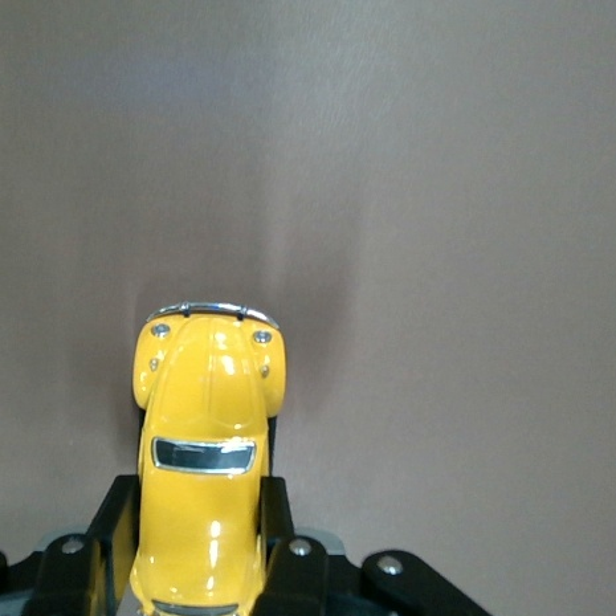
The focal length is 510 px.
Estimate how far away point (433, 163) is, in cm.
16.4
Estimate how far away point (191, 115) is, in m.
0.160
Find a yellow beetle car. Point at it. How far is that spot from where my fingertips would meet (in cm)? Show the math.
Where the fingertips would meet: at (202, 506), depth ≈ 16.4 cm
Yellow beetle car: at (203, 466), depth ≈ 14.4 cm
Forward = object depth − fingertip depth = 14.4 − 16.4 = -2.0 cm
Right of the fingertips ≈ 0.1 cm
Down from the fingertips ≈ -1.8 cm
Straight-line distance = √(forward² + right² + down²) = √((-2.0)² + 0.1² + (-1.8)²) = 2.7 cm
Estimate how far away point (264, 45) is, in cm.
15.8
